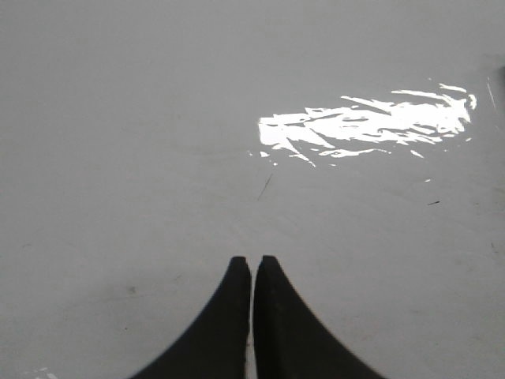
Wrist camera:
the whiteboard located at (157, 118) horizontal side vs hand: Left.
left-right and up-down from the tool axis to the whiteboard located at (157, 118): Left: 0.055 meters, up: 0.021 meters.
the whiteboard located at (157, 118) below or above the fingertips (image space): Above.
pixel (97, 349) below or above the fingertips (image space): Below.
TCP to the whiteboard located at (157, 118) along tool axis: 0.134 meters.
